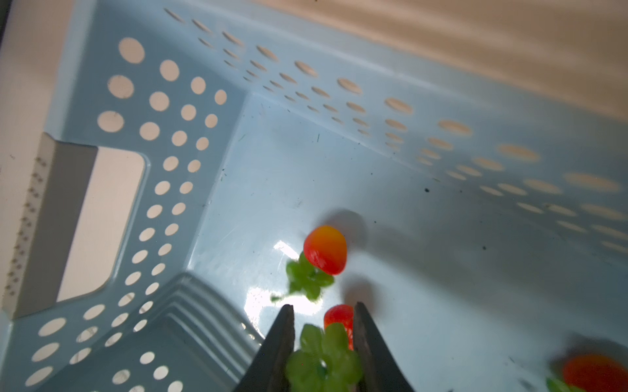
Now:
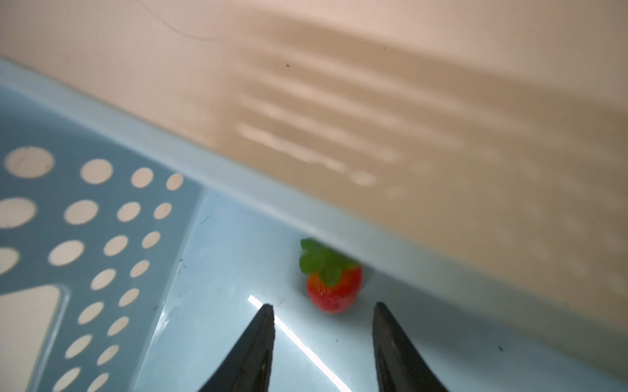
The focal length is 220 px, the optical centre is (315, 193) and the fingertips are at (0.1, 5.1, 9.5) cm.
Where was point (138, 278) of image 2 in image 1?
[193, 174]
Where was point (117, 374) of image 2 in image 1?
[176, 249]
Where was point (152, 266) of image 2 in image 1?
[202, 167]
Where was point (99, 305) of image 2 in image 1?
[167, 184]
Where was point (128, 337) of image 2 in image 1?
[184, 222]
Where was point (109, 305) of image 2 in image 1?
[173, 187]
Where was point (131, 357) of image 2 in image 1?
[185, 240]
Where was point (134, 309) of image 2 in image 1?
[189, 199]
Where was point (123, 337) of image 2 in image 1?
[181, 220]
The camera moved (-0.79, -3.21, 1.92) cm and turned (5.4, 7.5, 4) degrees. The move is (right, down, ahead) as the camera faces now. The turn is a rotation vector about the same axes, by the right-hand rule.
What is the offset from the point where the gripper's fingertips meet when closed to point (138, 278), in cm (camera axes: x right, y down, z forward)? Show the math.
Same point in image 1: (193, 174)
Lens distortion: small, but non-square pixels can throw off triangulation
Depth ~ 10.9 cm
Right of the camera ~ -8.8 cm
Down from the camera ~ 3.9 cm
Offset = (right, down, depth) - fingertips = (-8.8, 3.9, 10.9) - (0.1, 5.1, 9.5) = (-8.9, -1.2, 1.4) cm
Between the fingers? no
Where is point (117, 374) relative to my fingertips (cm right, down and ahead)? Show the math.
Same point in image 1: (176, 249)
Lens distortion: small
Corrected for the turn = (176, 249) rotated by (-5.4, -7.5, -4) degrees = (132, 291)
Disparity in y = 291 - 374 = -83 px
Pixels from centre = 291 - 193 = 98 px
Depth = (focal length * move down - pixels from centre * move ahead) / disparity = (220 * (-3.21) - 98 * 1.92) / (-83) = (-706.2 - 188.16) / (-83) = -894.36 / (-83) = 10.8 cm
Right of the camera ~ -9.7 cm
Down from the camera ~ 8.3 cm
Offset = (right, down, depth) - fingertips = (-9.7, 8.3, 10.8) - (0.1, 5.1, 9.5) = (-9.8, 3.2, 1.3) cm
Between the fingers? no
